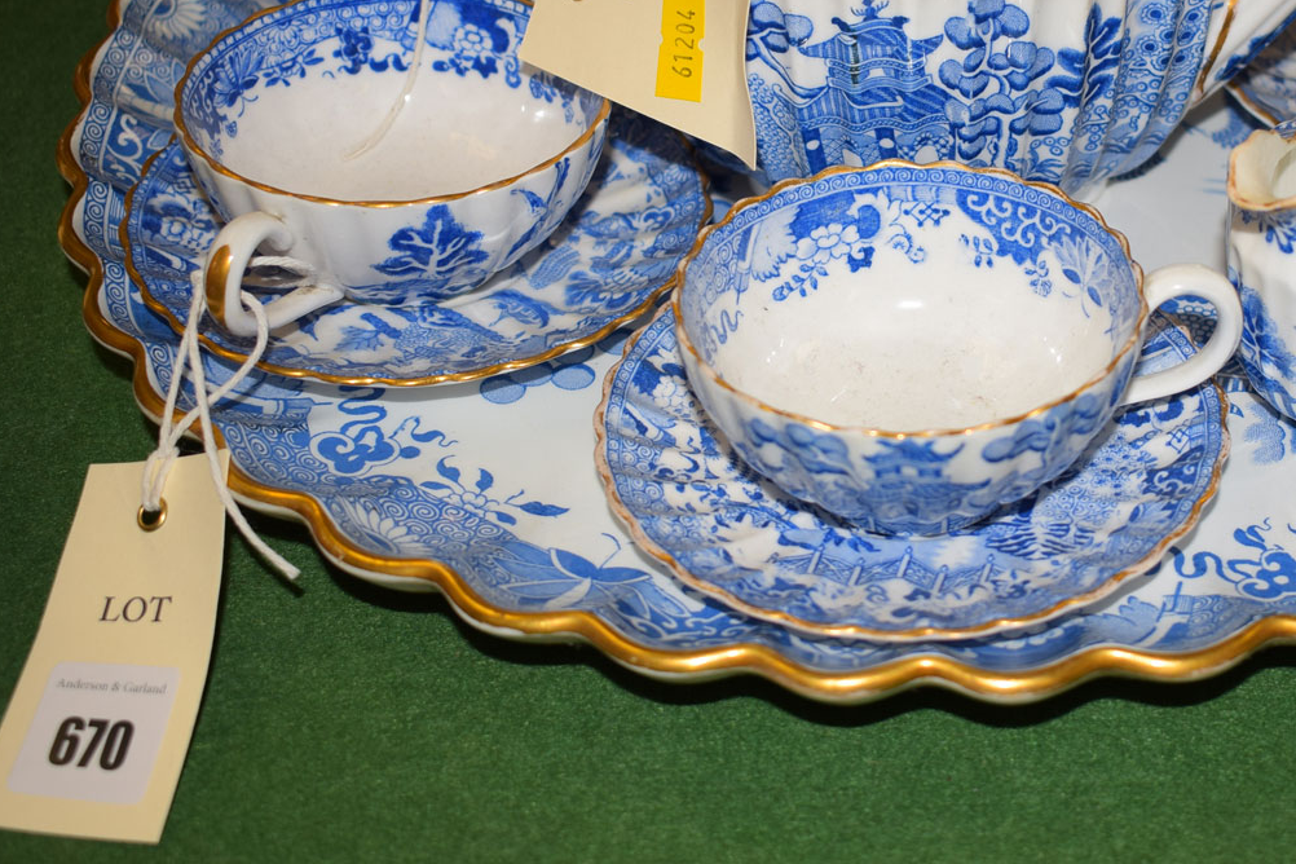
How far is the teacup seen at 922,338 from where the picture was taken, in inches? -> 24.2in
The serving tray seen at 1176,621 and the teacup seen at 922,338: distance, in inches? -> 3.6in
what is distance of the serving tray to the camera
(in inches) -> 22.7in
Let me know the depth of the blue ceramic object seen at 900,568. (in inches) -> 22.7in
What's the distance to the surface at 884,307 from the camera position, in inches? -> 24.3in
